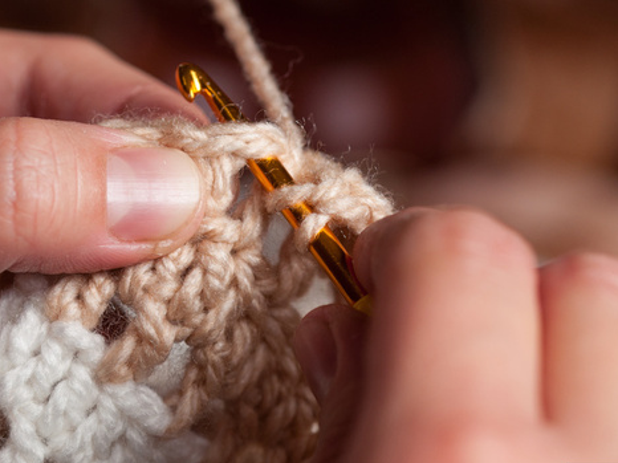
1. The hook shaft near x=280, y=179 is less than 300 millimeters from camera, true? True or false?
True.
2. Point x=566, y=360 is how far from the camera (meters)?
Approx. 0.139 meters.
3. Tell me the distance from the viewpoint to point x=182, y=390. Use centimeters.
Approx. 16.5 centimeters.
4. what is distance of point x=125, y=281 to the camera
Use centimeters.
Approx. 16.0 centimeters.
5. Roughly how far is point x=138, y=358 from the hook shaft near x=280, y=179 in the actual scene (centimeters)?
Approx. 3.1 centimeters.
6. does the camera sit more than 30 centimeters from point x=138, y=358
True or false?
False.
